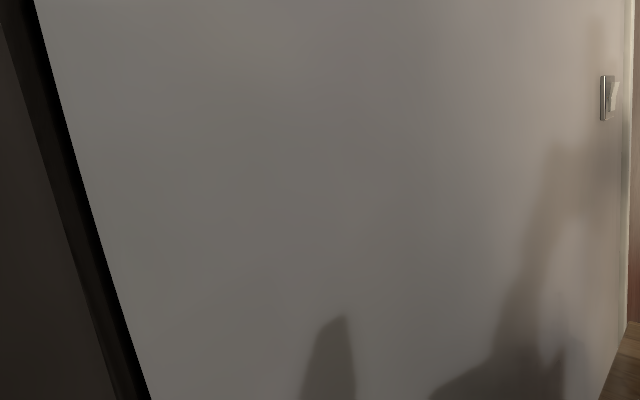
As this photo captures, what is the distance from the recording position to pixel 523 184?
1.370 ft

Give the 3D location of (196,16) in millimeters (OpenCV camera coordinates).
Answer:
(-57, -84, 152)

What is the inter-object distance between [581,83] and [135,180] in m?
0.70

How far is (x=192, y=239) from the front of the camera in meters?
0.15

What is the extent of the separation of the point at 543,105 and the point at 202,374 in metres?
0.51

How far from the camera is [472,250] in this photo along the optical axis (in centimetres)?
33.7

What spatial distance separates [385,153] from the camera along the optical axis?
0.794ft

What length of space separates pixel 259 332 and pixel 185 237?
69mm

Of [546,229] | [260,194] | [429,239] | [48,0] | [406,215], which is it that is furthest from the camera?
[546,229]

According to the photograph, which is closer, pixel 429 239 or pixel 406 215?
pixel 406 215

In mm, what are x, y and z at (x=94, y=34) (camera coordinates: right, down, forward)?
(-87, -64, 128)

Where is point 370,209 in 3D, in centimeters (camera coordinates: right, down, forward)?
(3.6, 0.7, 23.5)

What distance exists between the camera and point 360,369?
236 mm

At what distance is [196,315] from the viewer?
0.16 metres

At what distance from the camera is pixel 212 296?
0.16 m

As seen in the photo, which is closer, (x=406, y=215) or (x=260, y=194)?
(x=260, y=194)

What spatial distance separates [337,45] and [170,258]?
0.16 metres

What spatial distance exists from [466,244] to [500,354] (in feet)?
0.57

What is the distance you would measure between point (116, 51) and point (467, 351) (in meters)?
0.38

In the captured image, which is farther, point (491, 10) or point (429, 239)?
point (491, 10)

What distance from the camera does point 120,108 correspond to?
134 mm

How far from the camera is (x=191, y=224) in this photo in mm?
155

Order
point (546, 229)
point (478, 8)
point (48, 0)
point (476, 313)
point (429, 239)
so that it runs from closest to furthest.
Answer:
point (48, 0), point (429, 239), point (478, 8), point (476, 313), point (546, 229)
